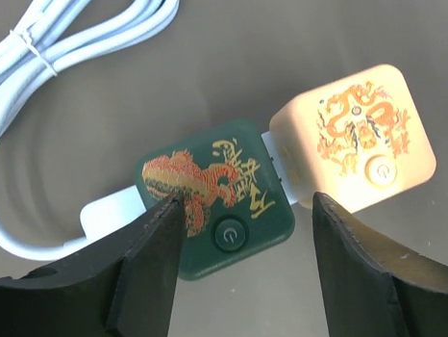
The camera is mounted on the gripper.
**How far is the dark green socket block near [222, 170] in front of your fingers, counting only the direction they point, in metres?**
Approximately 0.013 m.

**Looking at the image, is the dark green socket block situated on the gripper's left or right?**
Left, as far as I can tell.

